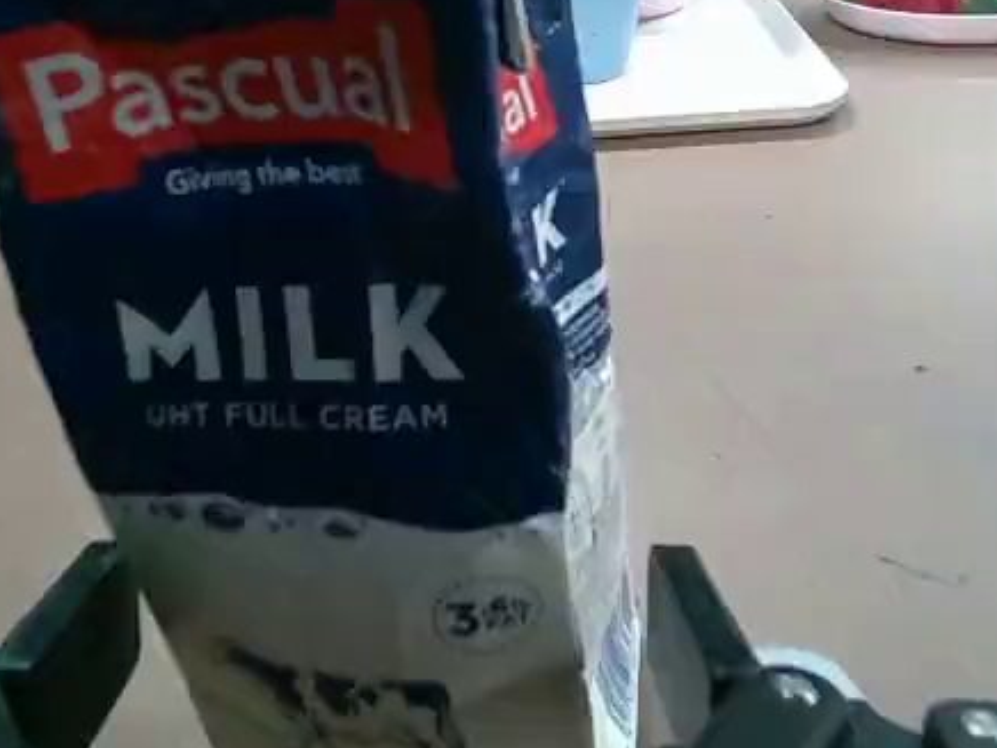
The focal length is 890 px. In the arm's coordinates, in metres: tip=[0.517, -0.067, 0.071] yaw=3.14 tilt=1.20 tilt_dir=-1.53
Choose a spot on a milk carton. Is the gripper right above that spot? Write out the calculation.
Milk carton: pixel (335, 266)
Spot straight below the gripper: below the image
Error right in the image ≈ 0.004 m
Error up in the image ≈ -0.024 m, ignoring height (the point only appears above the landing spot because of the viewpoint)
Image right, in the arm's axes = (cos(yaw), sin(yaw)) = (cos(3.14), sin(3.14)) = (-1.000, 0.002)
Image up, in the arm's axes = (-sin(yaw), cos(yaw)) = (-0.002, -1.000)
Move = error right × image right + error up × image up = 0.004 × (-1.000, 0.002) + (-0.024) × (-0.002, -1.000) = (-0.004, 0.024) m
Target = tip + move = (0.517, -0.067) + (-0.004, 0.024) = (0.513, -0.043) m
Distance to move = √((-0.004)² + 0.024²) = 0.024 m
Lined up (within 0.02 m)? 0.024 ≥ 0.02, so no
